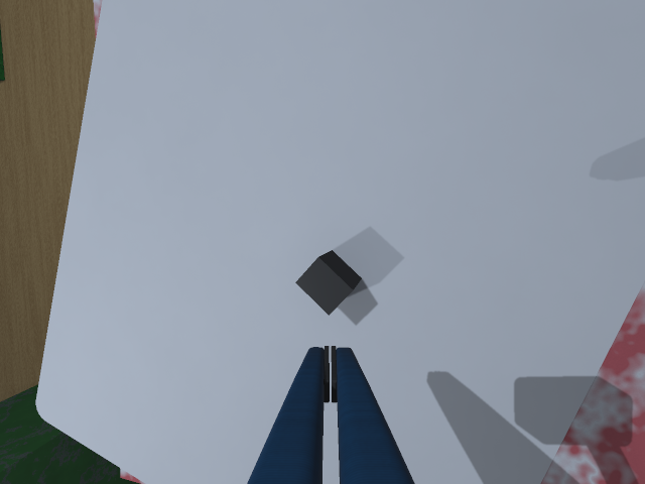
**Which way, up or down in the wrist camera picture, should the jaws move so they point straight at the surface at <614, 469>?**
down

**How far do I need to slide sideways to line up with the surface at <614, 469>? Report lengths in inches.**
right by 7.0

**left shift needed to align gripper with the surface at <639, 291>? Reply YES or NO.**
NO

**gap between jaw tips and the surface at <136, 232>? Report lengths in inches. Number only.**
9.6

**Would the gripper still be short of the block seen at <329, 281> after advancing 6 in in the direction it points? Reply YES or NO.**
NO

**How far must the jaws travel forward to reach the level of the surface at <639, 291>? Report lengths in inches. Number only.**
3.3

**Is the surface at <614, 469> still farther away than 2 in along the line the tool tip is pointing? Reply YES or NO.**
YES

